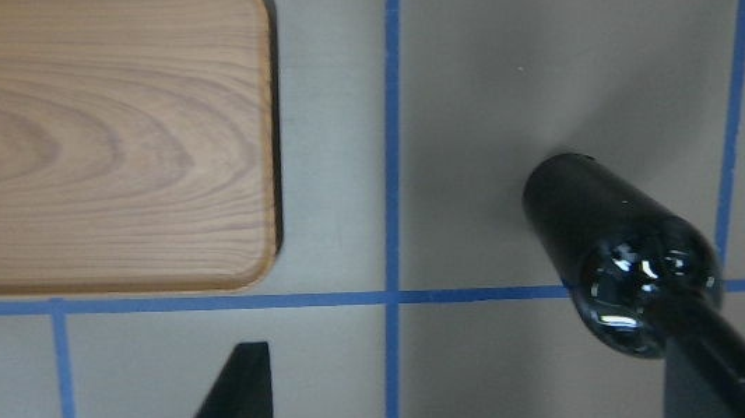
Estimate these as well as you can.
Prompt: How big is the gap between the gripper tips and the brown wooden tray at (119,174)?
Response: 14.3 inches

